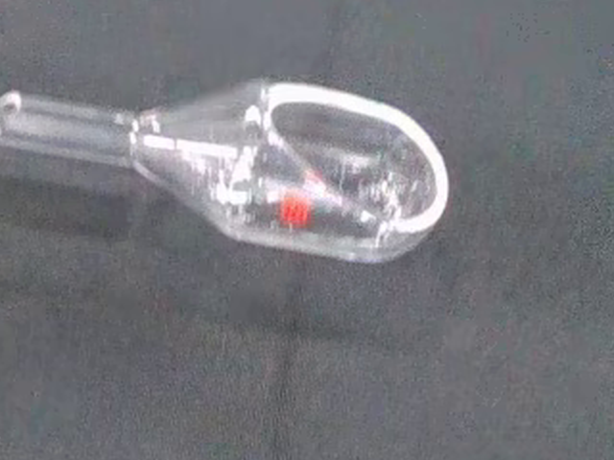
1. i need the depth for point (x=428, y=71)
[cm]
I'd say 32.5 centimetres.
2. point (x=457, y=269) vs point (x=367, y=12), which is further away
The farther one is point (x=367, y=12).
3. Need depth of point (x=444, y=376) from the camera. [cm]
Somewhere near 26.9 centimetres.
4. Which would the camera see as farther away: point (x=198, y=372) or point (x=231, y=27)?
Point (x=231, y=27) is further.
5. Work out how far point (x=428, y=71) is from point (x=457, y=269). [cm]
Around 6.4 centimetres, point to point.
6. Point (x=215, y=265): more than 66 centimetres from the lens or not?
no
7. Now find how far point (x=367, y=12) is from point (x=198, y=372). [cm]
~12.7 centimetres
